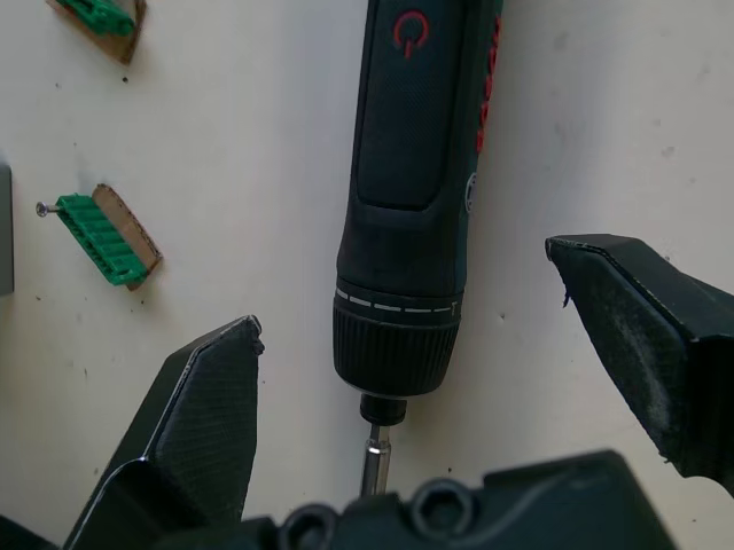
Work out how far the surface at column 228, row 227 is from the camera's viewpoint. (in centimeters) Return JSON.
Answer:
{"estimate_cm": 19.8}
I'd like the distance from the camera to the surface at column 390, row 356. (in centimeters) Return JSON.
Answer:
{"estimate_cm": 14.2}
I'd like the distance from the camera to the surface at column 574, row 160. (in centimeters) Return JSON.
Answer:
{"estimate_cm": 14.9}
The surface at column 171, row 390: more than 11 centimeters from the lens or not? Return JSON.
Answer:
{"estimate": false}
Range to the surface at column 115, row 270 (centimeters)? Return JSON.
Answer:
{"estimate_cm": 20.5}
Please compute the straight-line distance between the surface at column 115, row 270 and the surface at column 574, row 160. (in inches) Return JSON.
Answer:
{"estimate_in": 7.7}
